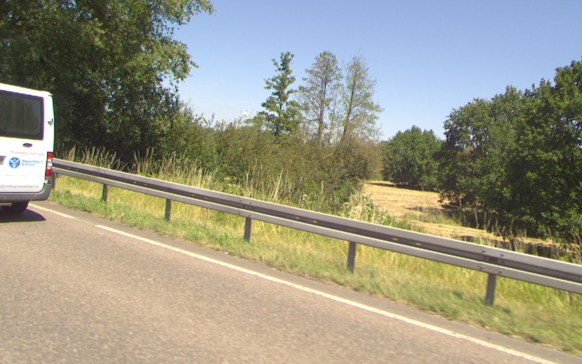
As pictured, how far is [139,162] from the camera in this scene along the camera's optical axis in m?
26.0

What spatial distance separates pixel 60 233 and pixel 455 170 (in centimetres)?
5266

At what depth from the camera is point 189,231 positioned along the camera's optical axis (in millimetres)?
8419

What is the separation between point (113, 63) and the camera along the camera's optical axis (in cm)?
2540

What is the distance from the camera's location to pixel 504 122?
47.6 meters

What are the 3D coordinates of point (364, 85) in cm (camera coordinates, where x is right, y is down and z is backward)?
(863, -1085, -5621)

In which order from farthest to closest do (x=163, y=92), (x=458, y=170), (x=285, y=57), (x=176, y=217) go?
(x=458, y=170) → (x=285, y=57) → (x=163, y=92) → (x=176, y=217)

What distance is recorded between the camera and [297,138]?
104ft

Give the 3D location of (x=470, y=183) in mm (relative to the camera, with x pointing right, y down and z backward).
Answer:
(20022, 201, -52867)

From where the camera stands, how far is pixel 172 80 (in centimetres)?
2157

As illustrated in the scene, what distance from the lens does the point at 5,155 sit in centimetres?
705

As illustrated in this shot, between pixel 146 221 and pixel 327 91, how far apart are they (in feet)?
172

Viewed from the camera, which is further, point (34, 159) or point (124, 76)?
point (124, 76)

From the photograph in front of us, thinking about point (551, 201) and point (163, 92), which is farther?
point (551, 201)

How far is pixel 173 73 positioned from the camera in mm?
22369

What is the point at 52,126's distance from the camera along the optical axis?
26.5 feet

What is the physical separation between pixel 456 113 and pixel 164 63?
42896mm

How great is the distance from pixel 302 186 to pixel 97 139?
991 centimetres

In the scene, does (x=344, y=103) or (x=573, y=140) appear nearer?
(x=573, y=140)

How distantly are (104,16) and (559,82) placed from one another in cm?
2606

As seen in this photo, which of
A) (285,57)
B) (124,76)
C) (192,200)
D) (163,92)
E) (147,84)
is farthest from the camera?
(285,57)

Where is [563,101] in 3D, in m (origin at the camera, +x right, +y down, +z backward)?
(18.20, -5.17, -30.69)

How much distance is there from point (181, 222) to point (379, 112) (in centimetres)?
4989
